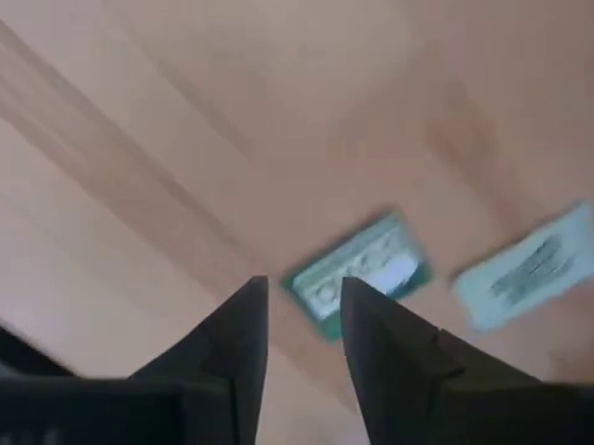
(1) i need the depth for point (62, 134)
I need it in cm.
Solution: Around 13.4 cm
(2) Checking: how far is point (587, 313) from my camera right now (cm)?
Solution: Around 19.9 cm
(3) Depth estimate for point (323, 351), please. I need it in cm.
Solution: Around 18.6 cm
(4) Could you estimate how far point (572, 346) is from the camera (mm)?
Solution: Around 207 mm
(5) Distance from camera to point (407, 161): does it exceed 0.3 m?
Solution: No
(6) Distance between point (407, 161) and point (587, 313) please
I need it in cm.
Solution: Around 12.3 cm
